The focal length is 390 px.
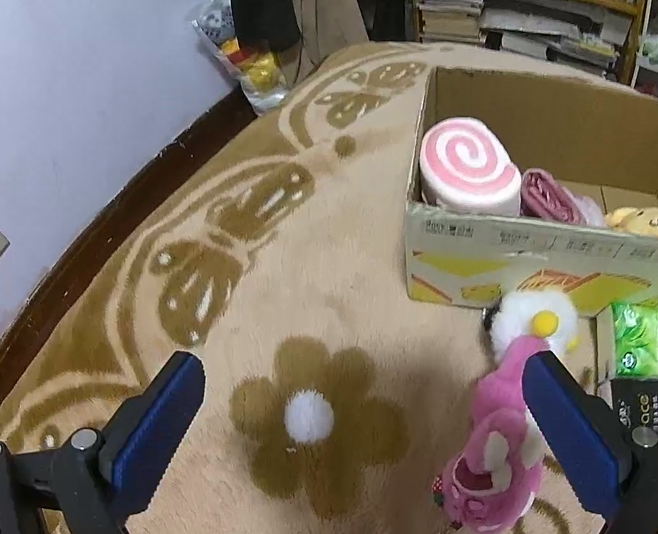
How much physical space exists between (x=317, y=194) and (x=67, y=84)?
884 millimetres

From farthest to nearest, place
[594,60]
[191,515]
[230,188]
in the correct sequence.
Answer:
1. [594,60]
2. [230,188]
3. [191,515]

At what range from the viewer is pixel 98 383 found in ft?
0.95

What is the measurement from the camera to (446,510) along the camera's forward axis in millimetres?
177

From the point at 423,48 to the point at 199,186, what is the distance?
16.29 inches

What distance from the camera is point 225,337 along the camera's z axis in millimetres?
288

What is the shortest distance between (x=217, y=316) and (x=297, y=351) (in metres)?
0.08

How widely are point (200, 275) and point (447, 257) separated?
8.55 inches

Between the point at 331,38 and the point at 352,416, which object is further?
the point at 331,38

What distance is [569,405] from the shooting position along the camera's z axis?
0.07 m

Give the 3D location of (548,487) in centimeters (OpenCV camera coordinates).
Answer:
(13.3, 14.1, 18.6)

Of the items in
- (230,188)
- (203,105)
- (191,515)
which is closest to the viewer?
(191,515)

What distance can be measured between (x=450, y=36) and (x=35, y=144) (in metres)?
1.21

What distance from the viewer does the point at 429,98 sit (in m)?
0.24

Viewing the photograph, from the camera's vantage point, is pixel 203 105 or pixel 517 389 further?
pixel 203 105

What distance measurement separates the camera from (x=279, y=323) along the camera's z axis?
0.29 metres

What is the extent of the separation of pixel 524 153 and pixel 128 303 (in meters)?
0.39

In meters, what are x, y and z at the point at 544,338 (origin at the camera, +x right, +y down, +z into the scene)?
(0.122, 0.043, 0.196)

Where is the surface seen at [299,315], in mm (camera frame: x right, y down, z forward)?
(-23, 36, 290)

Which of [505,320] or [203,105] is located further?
[203,105]

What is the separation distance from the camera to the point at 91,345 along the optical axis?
1.019ft

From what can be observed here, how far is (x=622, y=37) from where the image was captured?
0.75 meters

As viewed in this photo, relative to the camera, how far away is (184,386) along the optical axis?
9.6cm
